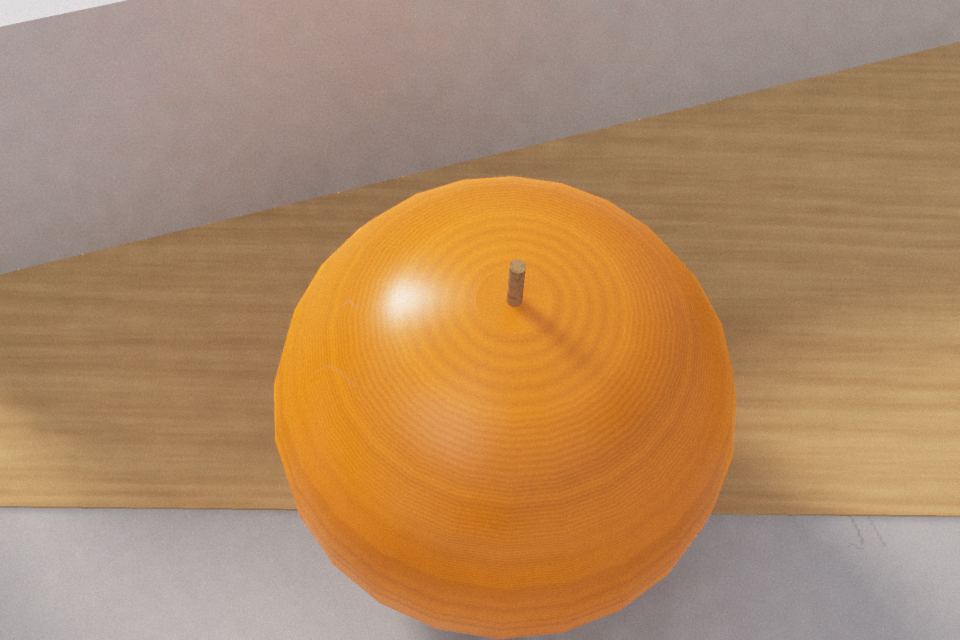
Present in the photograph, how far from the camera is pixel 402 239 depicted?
19.8 cm

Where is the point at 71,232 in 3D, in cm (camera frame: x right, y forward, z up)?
(-9.4, 27.2, 2.0)

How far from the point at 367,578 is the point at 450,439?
0.03 metres

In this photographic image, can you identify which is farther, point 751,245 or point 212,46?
point 751,245

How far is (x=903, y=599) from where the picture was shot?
0.24 metres

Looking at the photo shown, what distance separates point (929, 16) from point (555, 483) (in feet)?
0.63

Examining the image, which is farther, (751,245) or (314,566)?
(751,245)

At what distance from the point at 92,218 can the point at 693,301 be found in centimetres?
14.3

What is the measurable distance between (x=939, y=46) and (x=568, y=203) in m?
0.17

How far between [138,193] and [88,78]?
39 millimetres

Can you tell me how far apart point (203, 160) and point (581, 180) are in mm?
92

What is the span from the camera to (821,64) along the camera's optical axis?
0.31m

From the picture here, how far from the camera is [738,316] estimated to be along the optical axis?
0.905 ft

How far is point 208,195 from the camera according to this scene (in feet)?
0.90

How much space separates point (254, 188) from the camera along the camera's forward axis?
0.28 meters

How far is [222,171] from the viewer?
0.27 meters

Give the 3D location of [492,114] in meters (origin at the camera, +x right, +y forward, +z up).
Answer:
(0.003, 0.283, 0.049)

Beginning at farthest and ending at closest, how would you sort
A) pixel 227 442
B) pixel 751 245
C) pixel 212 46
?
pixel 751 245
pixel 227 442
pixel 212 46

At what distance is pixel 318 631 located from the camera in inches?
9.42

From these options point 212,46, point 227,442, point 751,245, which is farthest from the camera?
point 751,245

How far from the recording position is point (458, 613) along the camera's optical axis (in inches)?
7.69

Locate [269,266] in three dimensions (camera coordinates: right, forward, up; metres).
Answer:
(-0.050, 0.279, 0.013)

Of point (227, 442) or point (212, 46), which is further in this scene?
point (227, 442)
